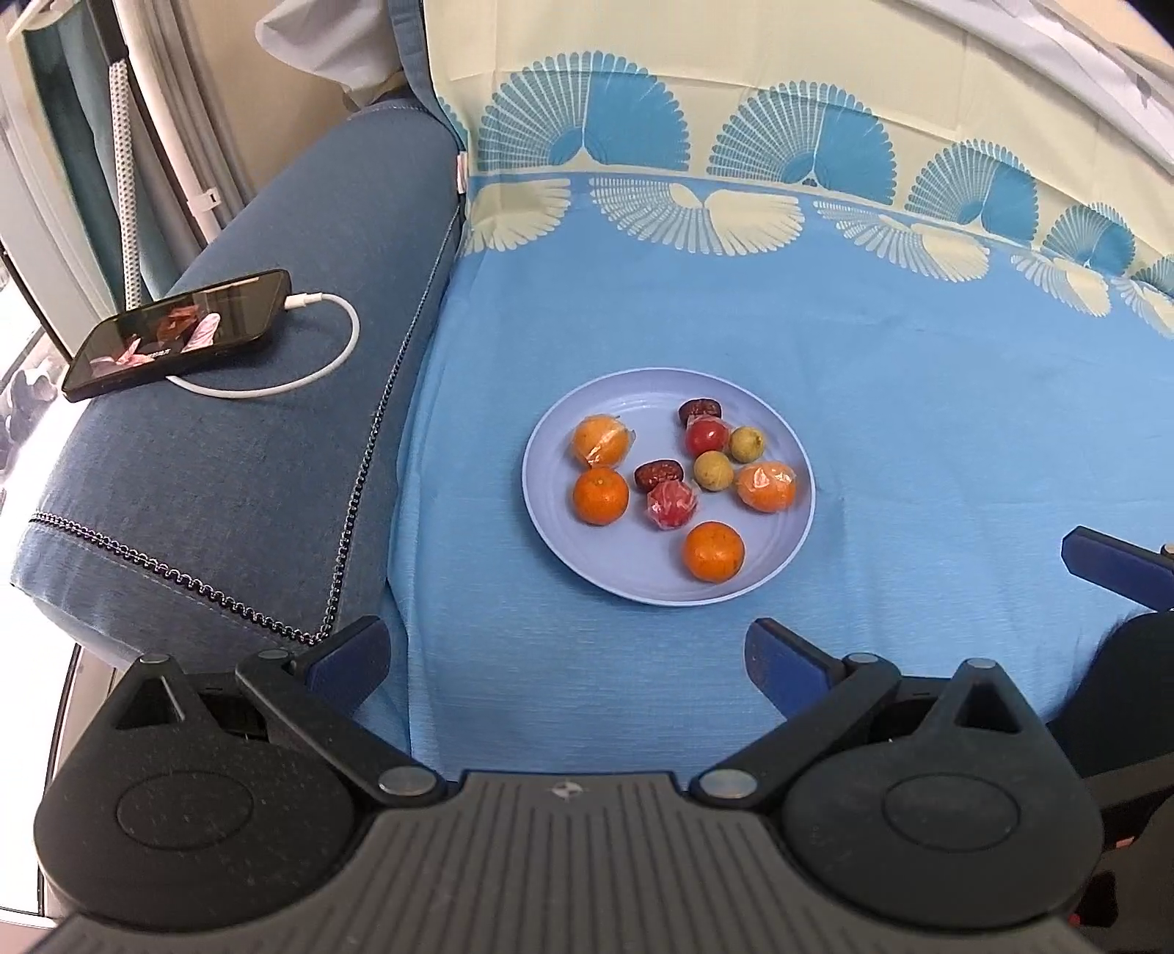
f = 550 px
The real width of the pale blue plate is roughly 19.6 centimetres.
The distance between the lens and the pale blue plate is 34.2 centimetres.
Ranking the phone and the blue cloth at pixel (968, 422) by depth, the farther comes out as the blue cloth.
